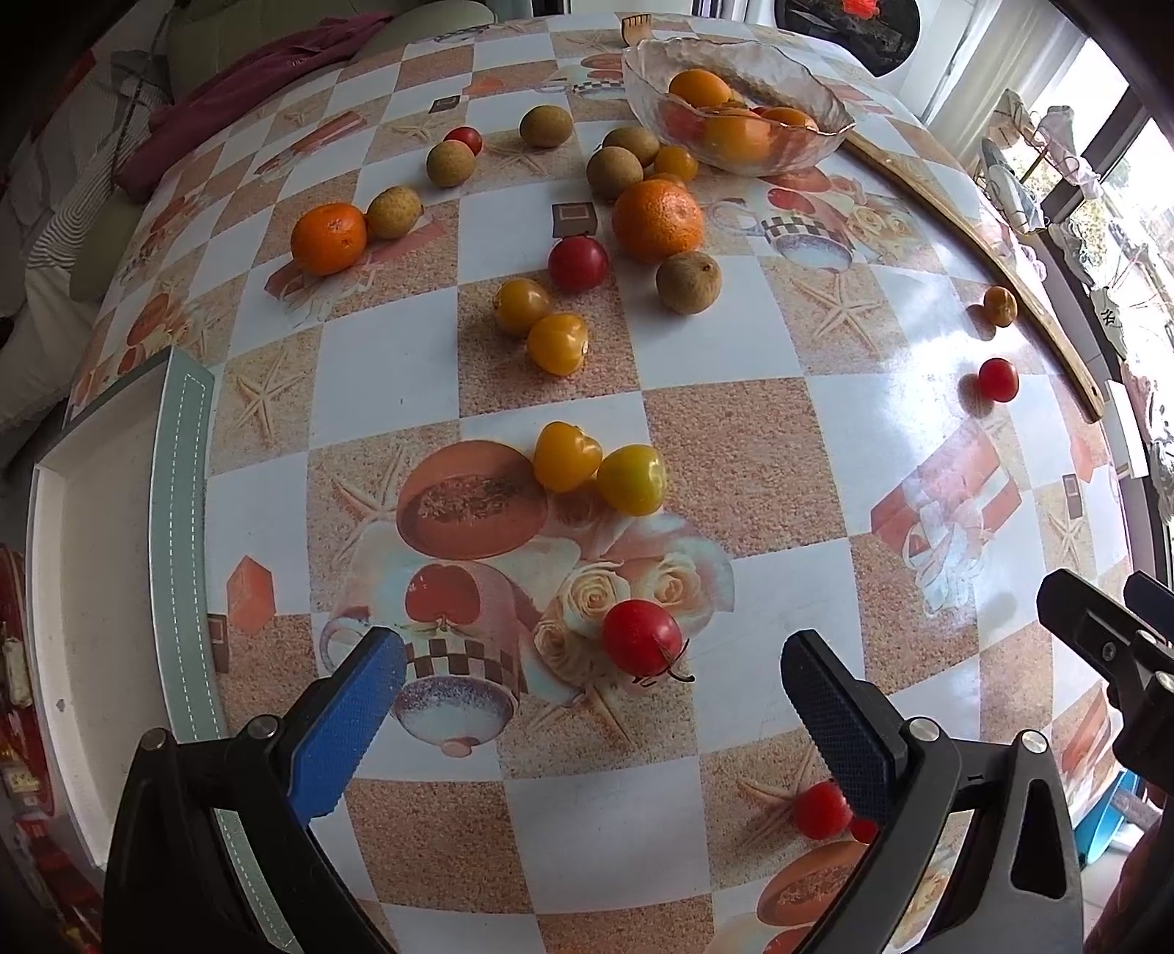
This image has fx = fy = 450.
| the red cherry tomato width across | 24 mm |
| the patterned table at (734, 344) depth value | 162 mm |
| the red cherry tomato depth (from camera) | 124 mm |
